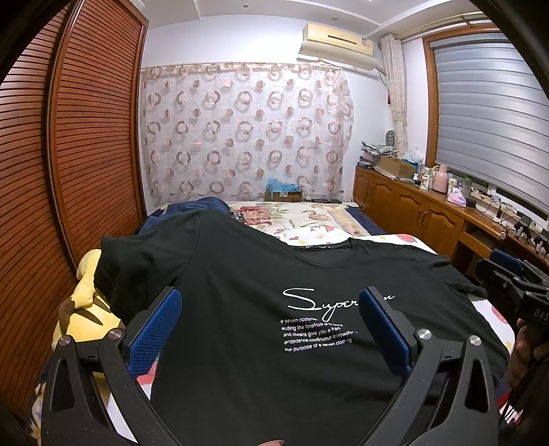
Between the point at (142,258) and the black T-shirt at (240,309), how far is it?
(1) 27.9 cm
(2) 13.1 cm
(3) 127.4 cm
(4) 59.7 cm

2

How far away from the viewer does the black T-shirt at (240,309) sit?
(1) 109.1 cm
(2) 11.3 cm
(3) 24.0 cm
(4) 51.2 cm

3

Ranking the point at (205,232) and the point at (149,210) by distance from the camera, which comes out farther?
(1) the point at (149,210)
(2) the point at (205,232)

1

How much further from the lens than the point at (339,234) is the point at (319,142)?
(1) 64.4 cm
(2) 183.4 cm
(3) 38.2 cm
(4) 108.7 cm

4

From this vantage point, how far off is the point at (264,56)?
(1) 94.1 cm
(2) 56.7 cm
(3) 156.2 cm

3

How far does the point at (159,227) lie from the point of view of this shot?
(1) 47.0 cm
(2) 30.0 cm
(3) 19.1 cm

2

